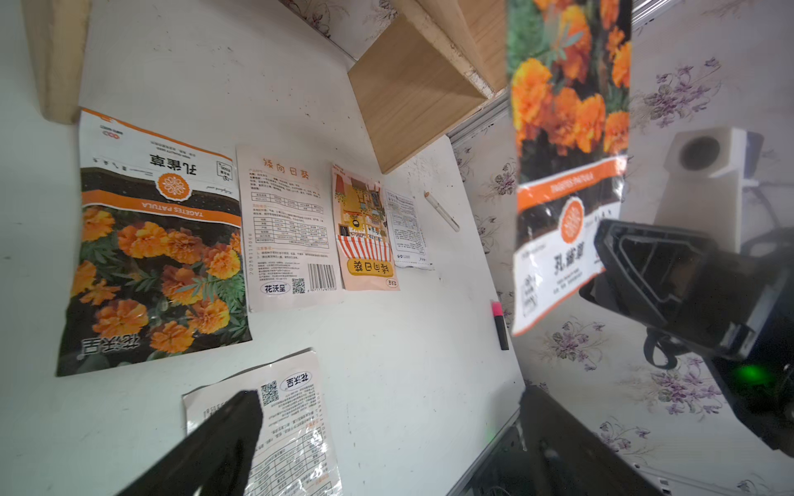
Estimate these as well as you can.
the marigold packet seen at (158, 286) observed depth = 20.8 cm
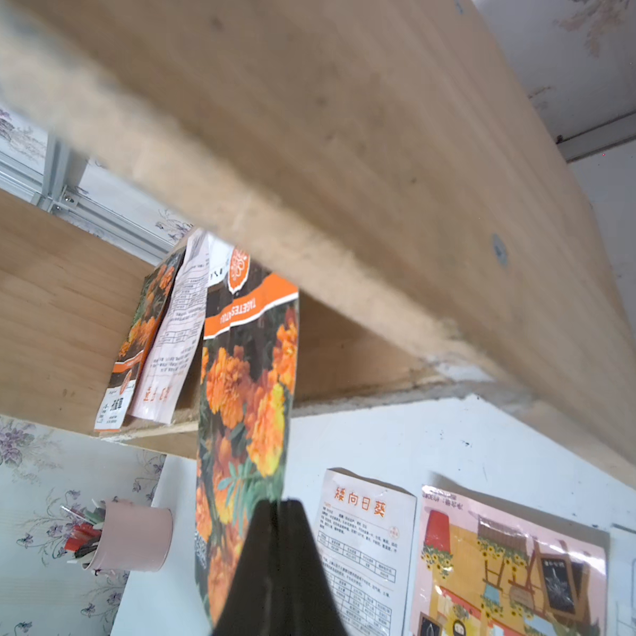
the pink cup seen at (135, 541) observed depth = 57.0 cm
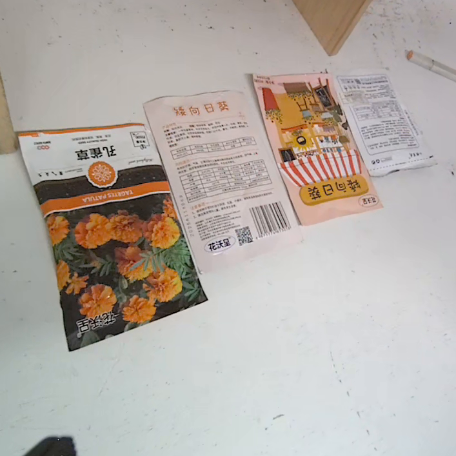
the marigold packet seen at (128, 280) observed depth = 35.6 cm
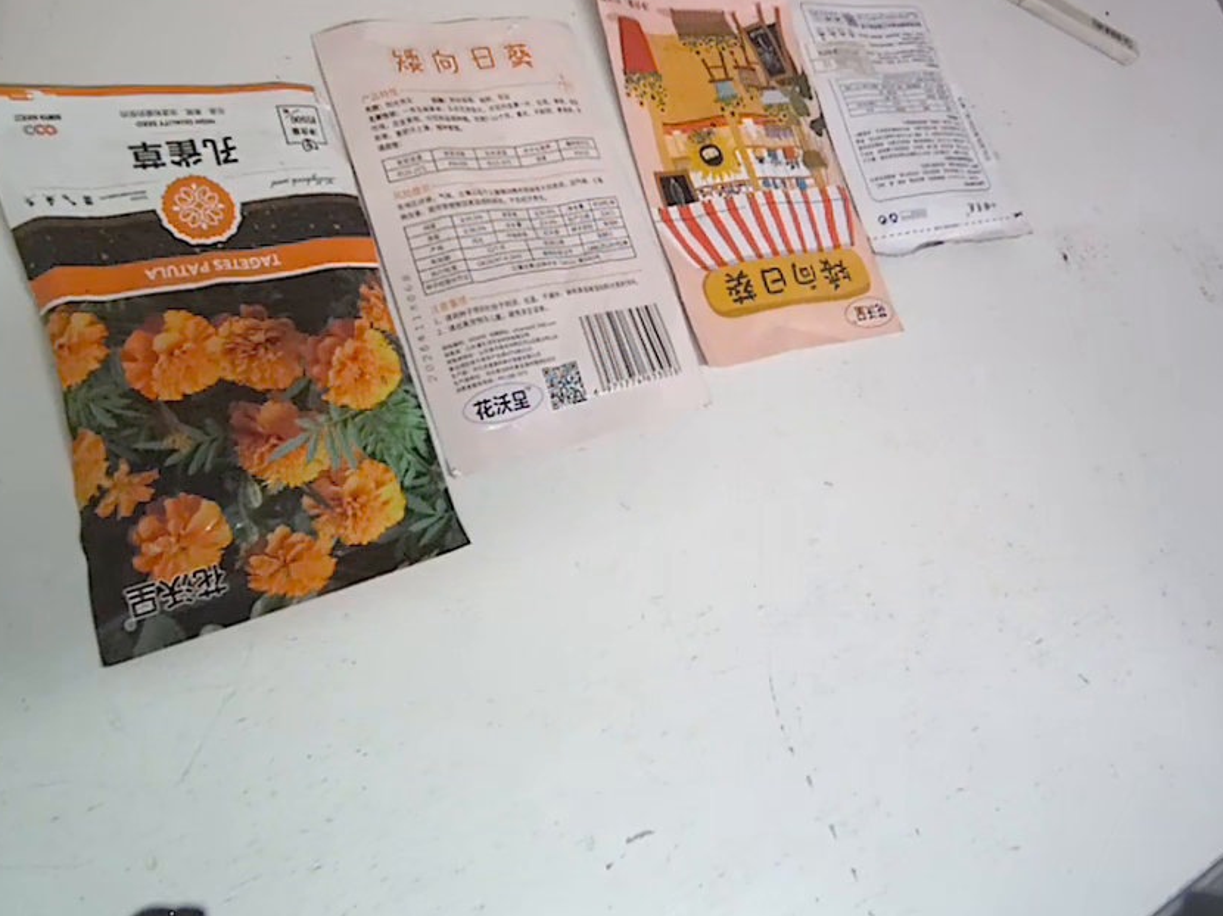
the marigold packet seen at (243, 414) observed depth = 31.9 cm
